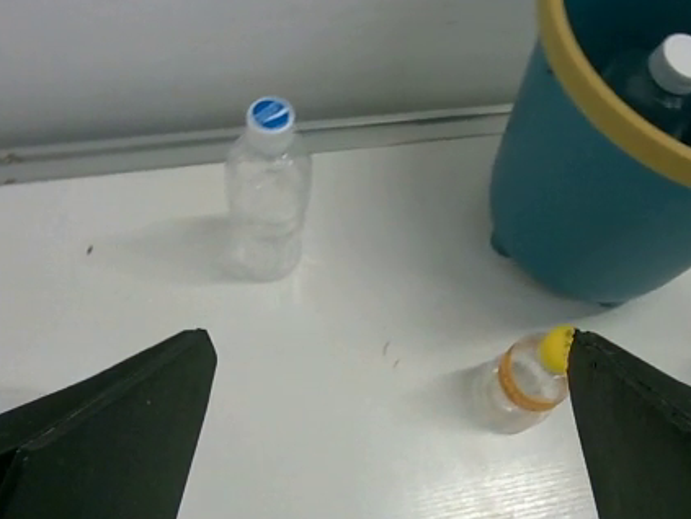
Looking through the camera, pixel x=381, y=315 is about 587 mm away.
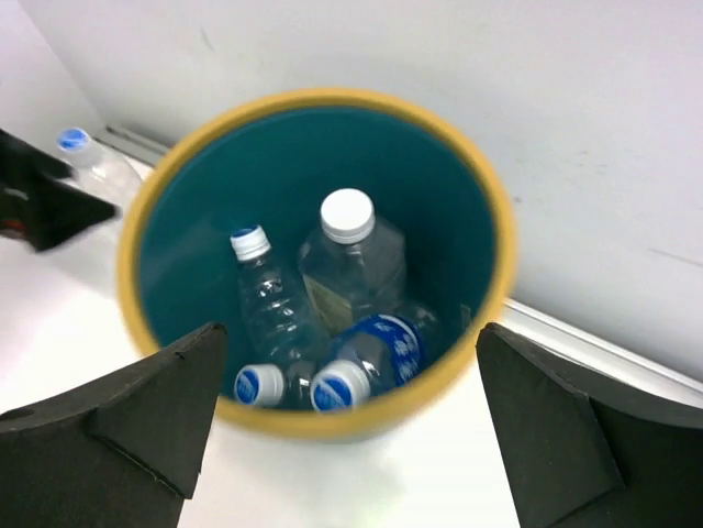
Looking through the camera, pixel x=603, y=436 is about 74 mm away.
